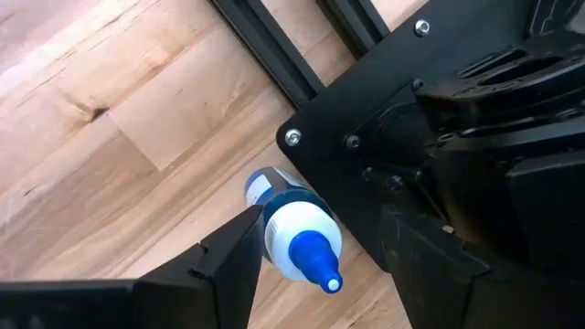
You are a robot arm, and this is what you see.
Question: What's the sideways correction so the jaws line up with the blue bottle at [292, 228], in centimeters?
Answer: left by 1.1 centimeters

